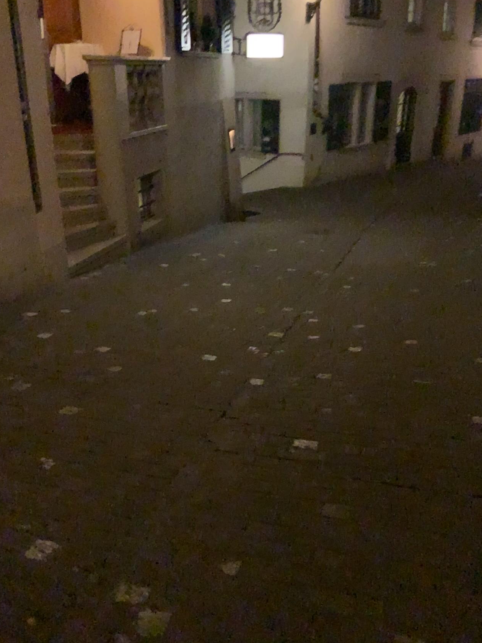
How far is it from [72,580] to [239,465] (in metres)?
0.97

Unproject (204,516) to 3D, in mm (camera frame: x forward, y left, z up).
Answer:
(2414, 142, -763)

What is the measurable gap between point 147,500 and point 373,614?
103cm

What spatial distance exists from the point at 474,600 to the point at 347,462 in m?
0.96

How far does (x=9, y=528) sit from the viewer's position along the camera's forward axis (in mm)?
2291

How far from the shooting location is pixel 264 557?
2165mm

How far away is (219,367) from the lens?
13.2ft

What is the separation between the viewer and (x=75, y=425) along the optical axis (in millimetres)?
3127

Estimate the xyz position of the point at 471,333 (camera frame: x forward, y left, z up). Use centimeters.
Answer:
(473, -178, -9)

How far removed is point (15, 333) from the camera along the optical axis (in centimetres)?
443

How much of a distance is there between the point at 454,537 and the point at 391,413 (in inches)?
44.7

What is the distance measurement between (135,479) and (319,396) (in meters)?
1.34

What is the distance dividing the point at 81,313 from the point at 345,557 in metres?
3.38

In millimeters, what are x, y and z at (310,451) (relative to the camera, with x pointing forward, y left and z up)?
(2964, -337, -623)

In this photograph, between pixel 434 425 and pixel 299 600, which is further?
pixel 434 425

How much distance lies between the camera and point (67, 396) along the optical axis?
11.3ft

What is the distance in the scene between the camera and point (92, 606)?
76.0 inches

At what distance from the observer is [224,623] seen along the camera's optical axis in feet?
6.05

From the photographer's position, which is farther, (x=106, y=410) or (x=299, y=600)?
(x=106, y=410)

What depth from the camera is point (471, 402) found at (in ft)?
11.6
